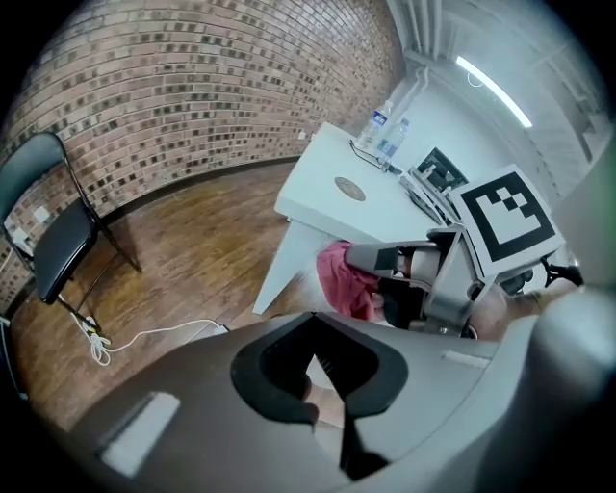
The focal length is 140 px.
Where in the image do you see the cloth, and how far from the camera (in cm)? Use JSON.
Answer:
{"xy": [346, 280], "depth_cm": 16.4}

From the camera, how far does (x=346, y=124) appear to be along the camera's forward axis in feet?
6.781

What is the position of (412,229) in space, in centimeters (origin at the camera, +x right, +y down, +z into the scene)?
(20.2, -2.2, 25.6)

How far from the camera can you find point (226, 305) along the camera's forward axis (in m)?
0.677

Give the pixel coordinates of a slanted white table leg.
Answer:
(278,273)

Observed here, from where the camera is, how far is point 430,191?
124.5 centimetres

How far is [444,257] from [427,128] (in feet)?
12.516

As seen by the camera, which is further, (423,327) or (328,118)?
(328,118)

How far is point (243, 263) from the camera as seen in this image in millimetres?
852

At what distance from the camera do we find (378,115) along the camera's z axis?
0.451 metres

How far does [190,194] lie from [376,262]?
1.361 m

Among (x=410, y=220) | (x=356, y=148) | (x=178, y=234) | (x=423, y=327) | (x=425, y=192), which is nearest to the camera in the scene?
(x=423, y=327)

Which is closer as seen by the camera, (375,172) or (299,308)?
(375,172)

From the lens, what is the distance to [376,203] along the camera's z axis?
0.245m

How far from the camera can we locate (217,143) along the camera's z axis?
91.0 centimetres

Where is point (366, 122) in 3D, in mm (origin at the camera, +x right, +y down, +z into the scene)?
(1164, -2484, 2458)

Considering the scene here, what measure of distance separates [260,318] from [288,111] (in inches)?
69.13

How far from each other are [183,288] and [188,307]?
11.0cm

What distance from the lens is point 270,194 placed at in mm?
1309
